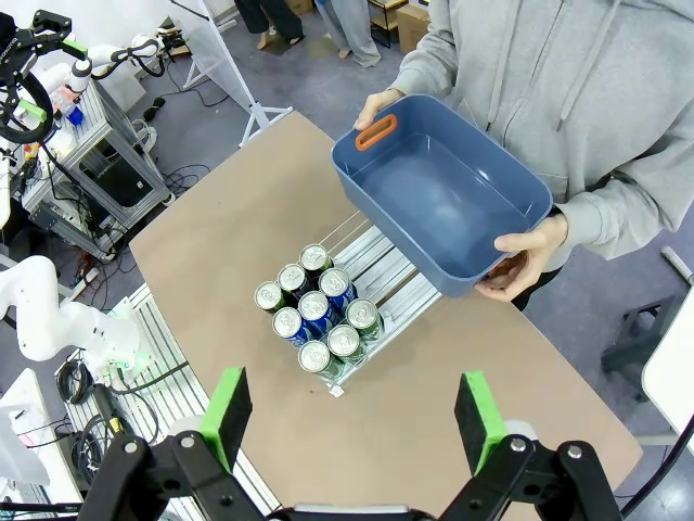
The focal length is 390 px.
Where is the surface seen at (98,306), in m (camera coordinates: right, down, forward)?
(-1.439, 0.210, 1.945)

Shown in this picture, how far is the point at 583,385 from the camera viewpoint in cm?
63.9

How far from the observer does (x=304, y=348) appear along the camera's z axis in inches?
24.48

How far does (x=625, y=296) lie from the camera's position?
151.4 cm

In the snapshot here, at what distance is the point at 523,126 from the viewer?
517 mm

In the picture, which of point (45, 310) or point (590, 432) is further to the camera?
point (45, 310)

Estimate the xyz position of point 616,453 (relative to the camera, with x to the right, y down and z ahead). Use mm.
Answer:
(531, 358, 571)

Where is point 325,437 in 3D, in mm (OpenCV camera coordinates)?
(-38, 318, 695)

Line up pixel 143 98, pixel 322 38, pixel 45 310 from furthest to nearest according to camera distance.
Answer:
pixel 143 98 → pixel 322 38 → pixel 45 310

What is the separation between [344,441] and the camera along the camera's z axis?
2.253 ft

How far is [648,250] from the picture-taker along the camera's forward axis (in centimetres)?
155.7

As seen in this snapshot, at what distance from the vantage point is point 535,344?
686mm

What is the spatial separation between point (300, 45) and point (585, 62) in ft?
8.532

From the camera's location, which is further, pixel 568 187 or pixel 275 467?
pixel 275 467

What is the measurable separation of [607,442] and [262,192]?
0.952 metres

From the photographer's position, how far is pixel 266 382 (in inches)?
29.73

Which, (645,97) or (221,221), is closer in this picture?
(645,97)

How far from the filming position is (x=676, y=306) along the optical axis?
105.6cm

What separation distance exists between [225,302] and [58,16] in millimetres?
664

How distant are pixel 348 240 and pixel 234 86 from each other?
1.671 metres

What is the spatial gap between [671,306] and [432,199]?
1179mm

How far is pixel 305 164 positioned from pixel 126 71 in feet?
8.129

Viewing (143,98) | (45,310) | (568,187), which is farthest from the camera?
(143,98)
